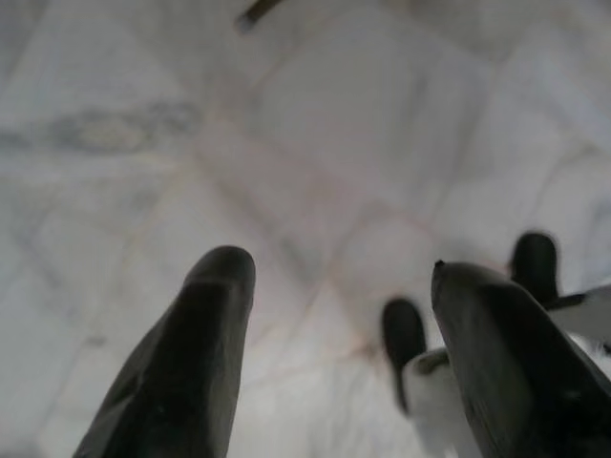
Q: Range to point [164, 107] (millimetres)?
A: 657 mm.
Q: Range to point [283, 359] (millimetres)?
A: 642 mm.
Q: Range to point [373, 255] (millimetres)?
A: 641 mm.
